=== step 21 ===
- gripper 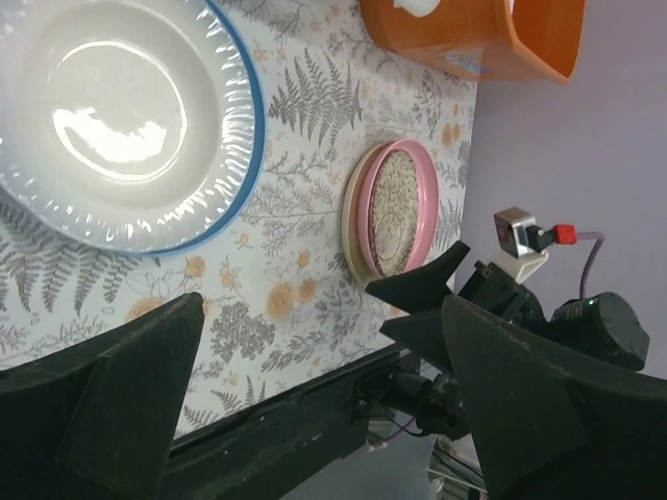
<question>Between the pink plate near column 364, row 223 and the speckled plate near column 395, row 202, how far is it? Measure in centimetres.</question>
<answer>Between the speckled plate near column 395, row 202 and the pink plate near column 364, row 223, the distance is 8.8 cm.</answer>
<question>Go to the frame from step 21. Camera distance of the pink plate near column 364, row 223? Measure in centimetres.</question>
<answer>Looking through the camera, the pink plate near column 364, row 223 is about 49.3 cm away.</answer>
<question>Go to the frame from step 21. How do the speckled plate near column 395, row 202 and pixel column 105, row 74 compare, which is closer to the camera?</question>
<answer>Looking at the speckled plate near column 395, row 202 and pixel column 105, row 74, what sits nearer the lens is pixel column 105, row 74.</answer>
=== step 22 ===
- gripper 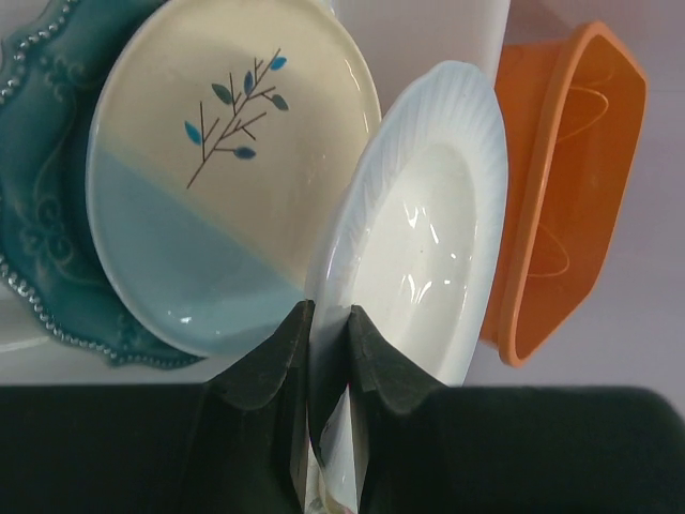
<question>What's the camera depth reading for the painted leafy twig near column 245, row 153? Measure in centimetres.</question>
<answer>From the lens, the painted leafy twig near column 245, row 153 is about 22.5 cm away.</answer>
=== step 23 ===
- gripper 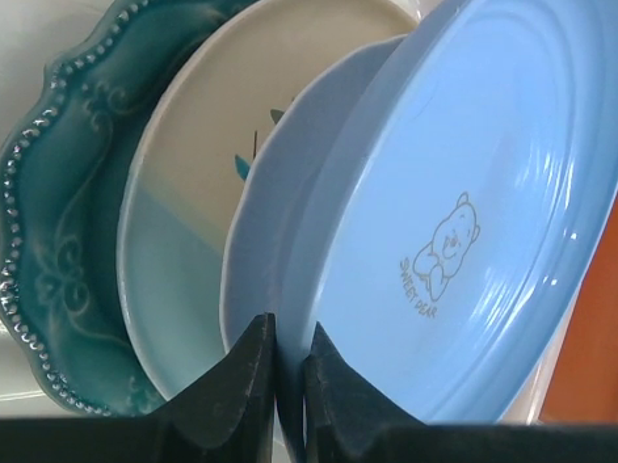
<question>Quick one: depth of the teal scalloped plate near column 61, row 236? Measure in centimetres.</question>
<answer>The camera is separated from the teal scalloped plate near column 61, row 236 by 17.7 cm.</answer>
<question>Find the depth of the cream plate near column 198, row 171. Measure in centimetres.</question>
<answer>The depth at the cream plate near column 198, row 171 is 18.8 cm.</answer>
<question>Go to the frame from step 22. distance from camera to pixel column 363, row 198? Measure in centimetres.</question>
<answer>Pixel column 363, row 198 sits 12.6 cm from the camera.</answer>
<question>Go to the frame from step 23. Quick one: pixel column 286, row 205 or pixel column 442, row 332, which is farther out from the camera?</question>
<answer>Of pixel column 442, row 332 and pixel column 286, row 205, the one sitting further away is pixel column 442, row 332.</answer>
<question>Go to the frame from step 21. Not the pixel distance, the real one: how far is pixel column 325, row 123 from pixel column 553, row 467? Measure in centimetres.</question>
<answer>The estimated distance from pixel column 553, row 467 to pixel column 325, row 123 is 42.4 cm.</answer>
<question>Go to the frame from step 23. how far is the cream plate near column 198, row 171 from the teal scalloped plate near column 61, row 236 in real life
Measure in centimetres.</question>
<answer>Going straight from the teal scalloped plate near column 61, row 236 to the cream plate near column 198, row 171 covers 5.3 cm.</answer>
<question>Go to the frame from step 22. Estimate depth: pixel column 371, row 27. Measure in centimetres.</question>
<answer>Looking through the camera, pixel column 371, row 27 is about 30.3 cm away.</answer>
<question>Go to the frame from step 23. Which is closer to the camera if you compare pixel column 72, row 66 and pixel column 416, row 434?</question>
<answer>In the depth comparison of pixel column 72, row 66 and pixel column 416, row 434, the closer one is pixel column 416, row 434.</answer>
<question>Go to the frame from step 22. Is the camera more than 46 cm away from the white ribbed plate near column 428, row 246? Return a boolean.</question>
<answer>False</answer>
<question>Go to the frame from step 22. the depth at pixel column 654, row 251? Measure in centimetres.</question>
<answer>As far as I can tell, pixel column 654, row 251 is 61.5 cm from the camera.</answer>
